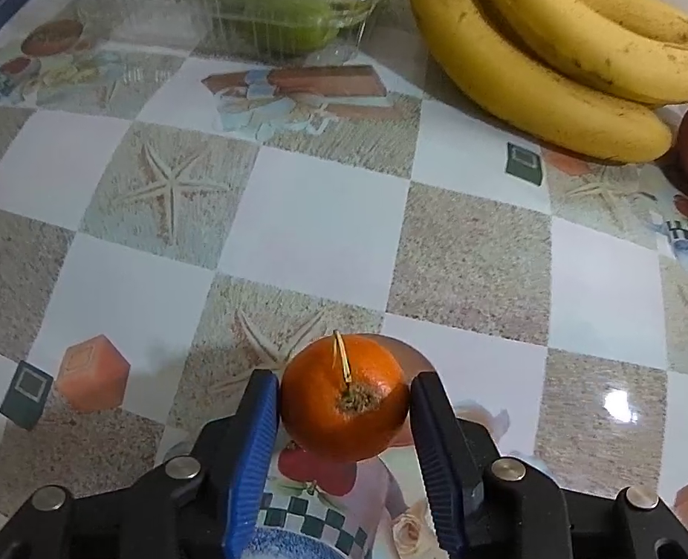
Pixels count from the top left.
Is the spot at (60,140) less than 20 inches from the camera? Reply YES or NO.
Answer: YES
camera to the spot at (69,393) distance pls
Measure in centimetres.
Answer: 14.8 centimetres
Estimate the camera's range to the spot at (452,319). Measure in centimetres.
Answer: 17.3 centimetres
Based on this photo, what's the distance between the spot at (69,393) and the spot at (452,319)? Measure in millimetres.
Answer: 151 millimetres
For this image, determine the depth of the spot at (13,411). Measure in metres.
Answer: 0.141 metres
